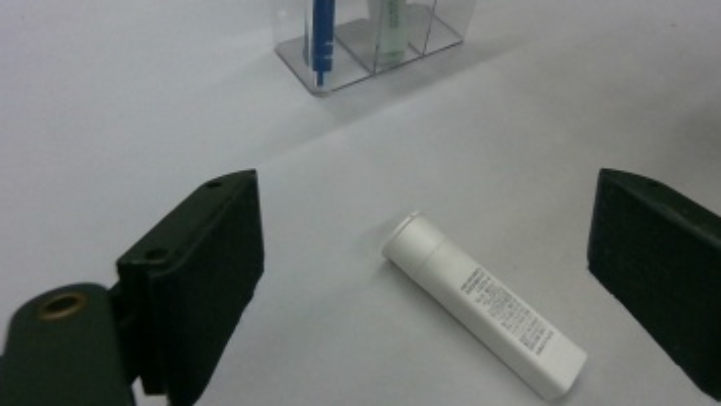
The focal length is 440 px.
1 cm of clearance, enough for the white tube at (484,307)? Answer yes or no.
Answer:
No
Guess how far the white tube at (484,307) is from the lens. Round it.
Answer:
7 in
